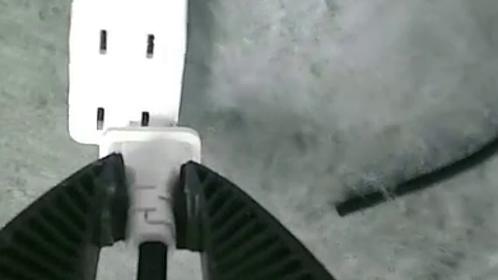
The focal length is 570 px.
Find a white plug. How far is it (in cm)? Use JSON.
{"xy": [129, 8], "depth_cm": 14.4}
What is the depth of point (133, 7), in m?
0.144
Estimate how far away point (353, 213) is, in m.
0.191
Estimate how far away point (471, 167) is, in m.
0.182
